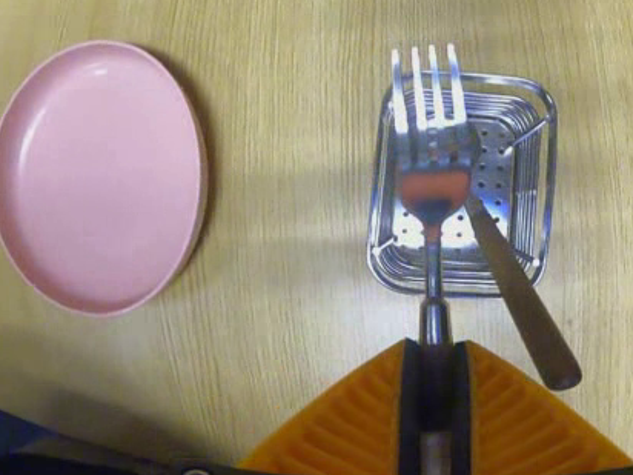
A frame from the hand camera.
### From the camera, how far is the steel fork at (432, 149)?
165 millimetres

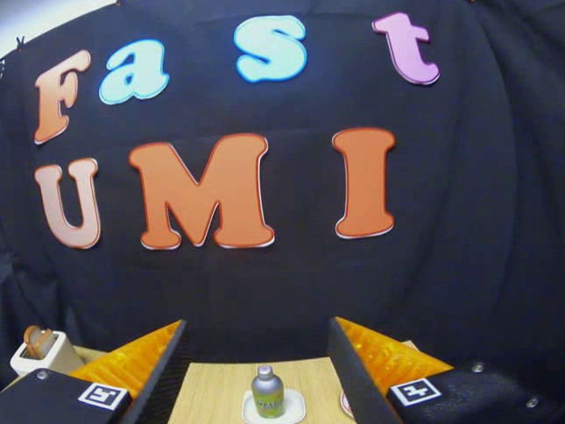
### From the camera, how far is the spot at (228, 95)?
642 millimetres

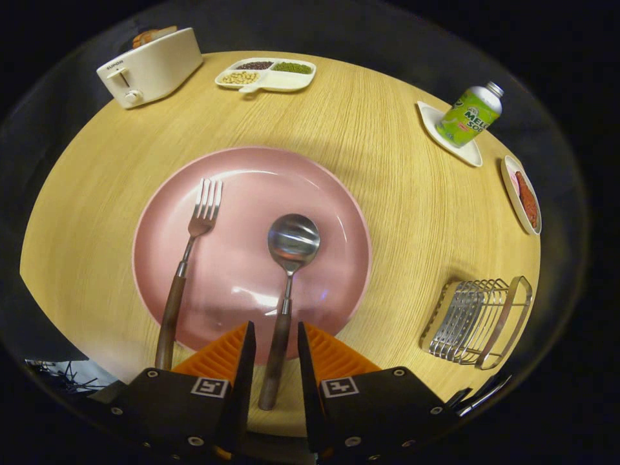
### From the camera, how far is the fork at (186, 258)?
160 millimetres

